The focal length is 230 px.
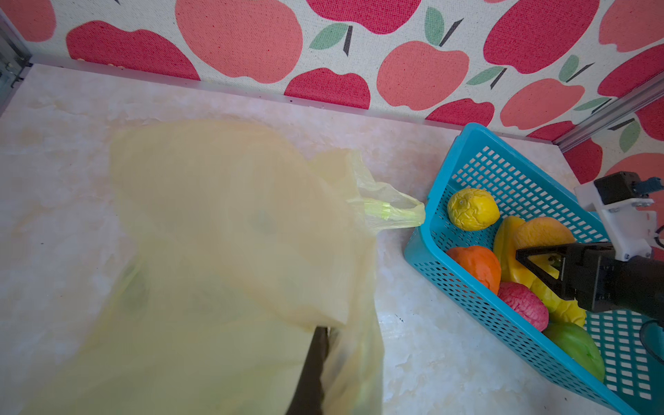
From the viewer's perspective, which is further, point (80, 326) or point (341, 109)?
point (341, 109)

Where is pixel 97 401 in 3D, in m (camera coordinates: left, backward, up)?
(0.206, -0.207, -0.166)

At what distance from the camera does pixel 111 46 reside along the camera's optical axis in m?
0.366

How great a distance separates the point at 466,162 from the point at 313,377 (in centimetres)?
45.3

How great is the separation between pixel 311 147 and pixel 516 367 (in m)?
0.448

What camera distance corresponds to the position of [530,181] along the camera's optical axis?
15.39 inches

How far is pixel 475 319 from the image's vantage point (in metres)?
0.357

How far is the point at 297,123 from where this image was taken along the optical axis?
0.421 meters

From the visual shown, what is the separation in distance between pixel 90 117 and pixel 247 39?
0.250 m

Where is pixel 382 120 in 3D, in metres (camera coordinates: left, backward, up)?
(-0.115, -0.488, 0.161)

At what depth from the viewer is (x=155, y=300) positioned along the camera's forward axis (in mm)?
250

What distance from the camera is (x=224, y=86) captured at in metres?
0.434

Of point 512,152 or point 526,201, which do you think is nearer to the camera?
point 512,152

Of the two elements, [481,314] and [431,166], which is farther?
[431,166]

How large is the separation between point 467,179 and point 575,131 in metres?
0.489

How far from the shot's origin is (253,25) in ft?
1.187

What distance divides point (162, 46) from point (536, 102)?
30.95 inches

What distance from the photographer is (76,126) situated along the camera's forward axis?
0.315 meters

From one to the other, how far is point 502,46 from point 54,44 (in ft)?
2.471

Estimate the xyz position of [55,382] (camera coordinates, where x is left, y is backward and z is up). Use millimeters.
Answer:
(249, -212, -154)

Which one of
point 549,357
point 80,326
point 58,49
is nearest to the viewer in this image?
point 80,326

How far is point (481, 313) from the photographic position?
322mm

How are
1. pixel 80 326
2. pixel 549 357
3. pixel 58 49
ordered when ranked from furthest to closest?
pixel 58 49 → pixel 549 357 → pixel 80 326
